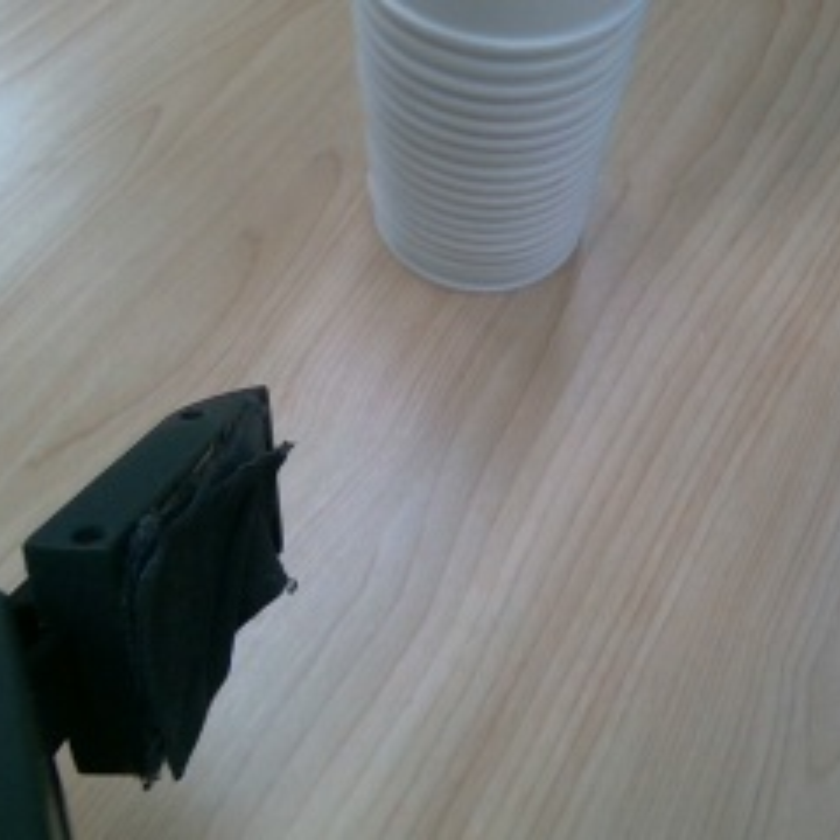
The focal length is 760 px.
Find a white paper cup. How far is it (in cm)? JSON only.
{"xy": [491, 75], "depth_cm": 16.8}
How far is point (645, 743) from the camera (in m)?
0.192
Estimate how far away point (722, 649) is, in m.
0.203
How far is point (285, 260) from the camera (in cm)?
24.5
